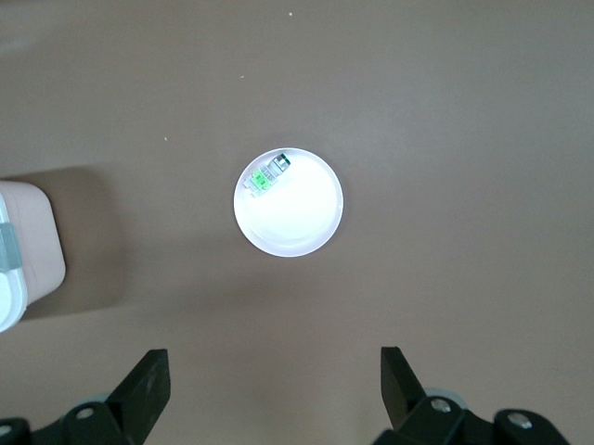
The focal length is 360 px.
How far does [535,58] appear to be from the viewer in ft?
1.939

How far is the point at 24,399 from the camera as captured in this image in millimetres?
673

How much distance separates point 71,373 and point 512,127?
0.908 meters

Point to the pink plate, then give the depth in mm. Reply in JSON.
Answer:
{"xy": [312, 223], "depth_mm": 623}

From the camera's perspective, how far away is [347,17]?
588 millimetres

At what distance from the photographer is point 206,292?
25.38 inches

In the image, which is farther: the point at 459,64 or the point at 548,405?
the point at 548,405

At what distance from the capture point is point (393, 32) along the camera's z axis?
59.0 cm

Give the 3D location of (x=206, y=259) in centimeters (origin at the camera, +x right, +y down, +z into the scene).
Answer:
(-16.4, 6.2, 63.8)

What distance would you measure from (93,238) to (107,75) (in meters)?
0.283

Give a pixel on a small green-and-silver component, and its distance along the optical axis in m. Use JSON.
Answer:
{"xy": [265, 173], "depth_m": 0.591}

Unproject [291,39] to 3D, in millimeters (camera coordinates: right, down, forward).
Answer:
(-12, -307, 593)

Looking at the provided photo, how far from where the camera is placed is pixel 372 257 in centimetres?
63.3

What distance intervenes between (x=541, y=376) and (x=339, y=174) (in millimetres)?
527

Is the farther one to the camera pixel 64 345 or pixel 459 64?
pixel 64 345

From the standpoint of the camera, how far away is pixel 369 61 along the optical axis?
595mm

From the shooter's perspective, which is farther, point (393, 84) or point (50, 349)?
point (50, 349)

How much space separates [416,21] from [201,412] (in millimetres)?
790

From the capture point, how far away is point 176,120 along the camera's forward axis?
610mm
